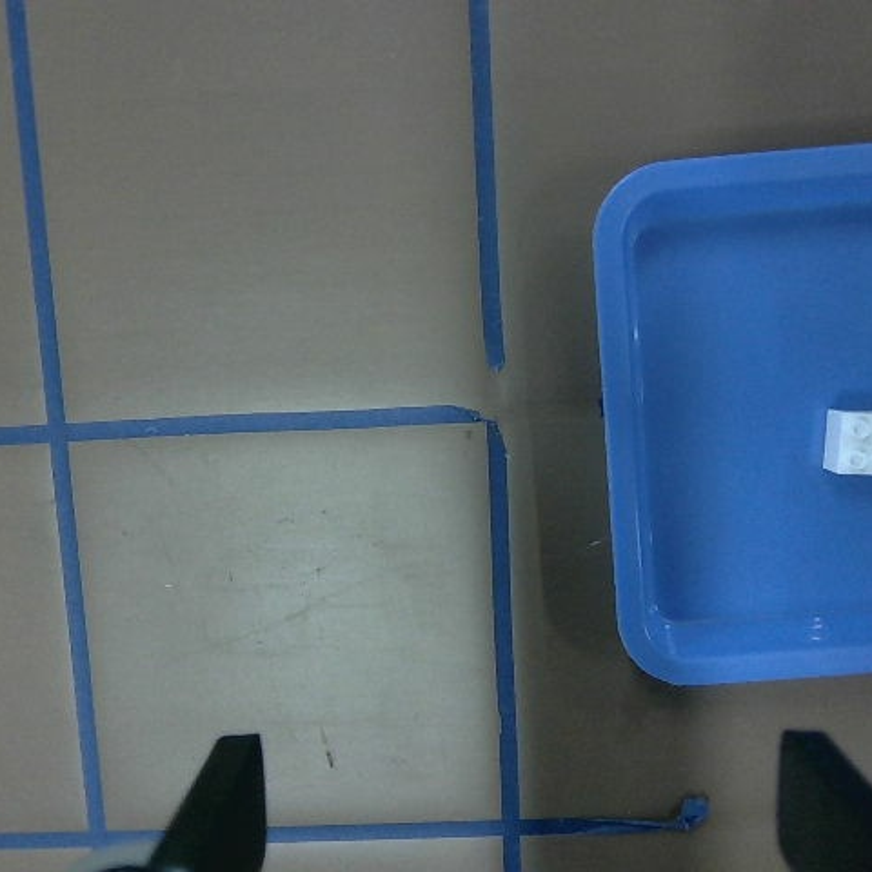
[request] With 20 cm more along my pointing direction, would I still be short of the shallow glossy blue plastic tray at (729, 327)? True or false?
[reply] true
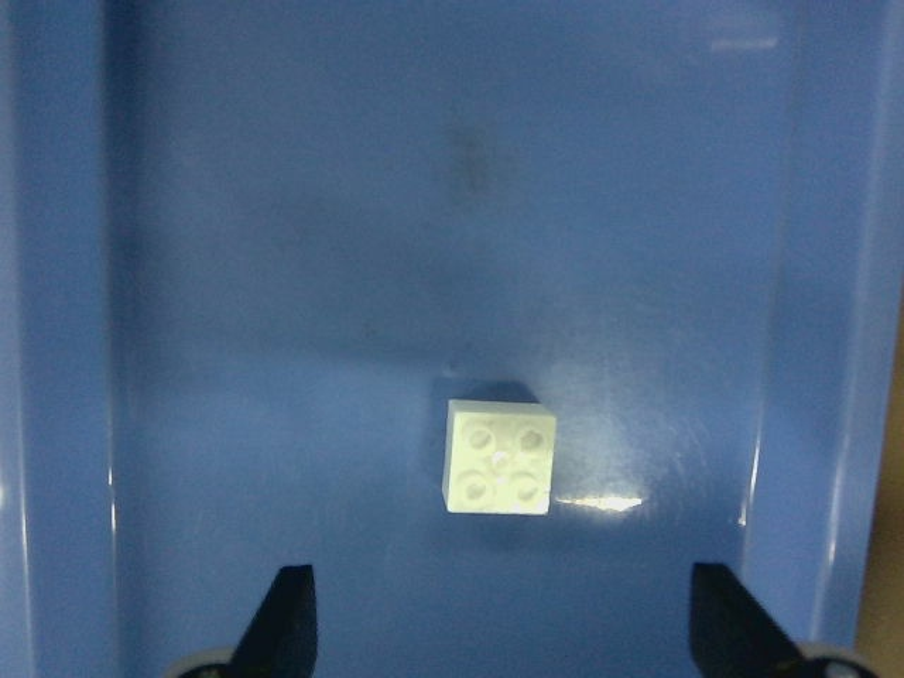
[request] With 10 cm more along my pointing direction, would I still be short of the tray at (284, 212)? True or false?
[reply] false
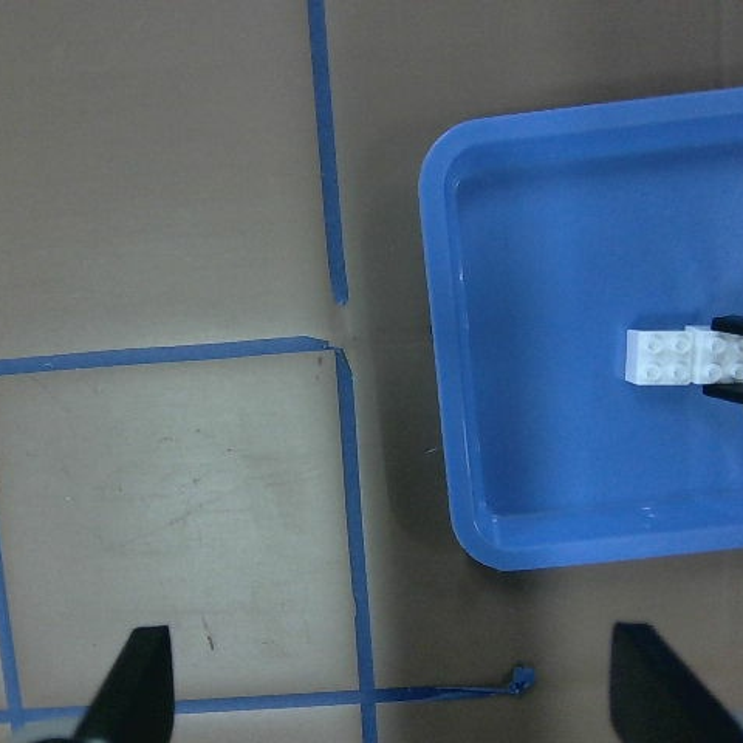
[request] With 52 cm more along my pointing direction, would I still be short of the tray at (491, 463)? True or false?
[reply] false
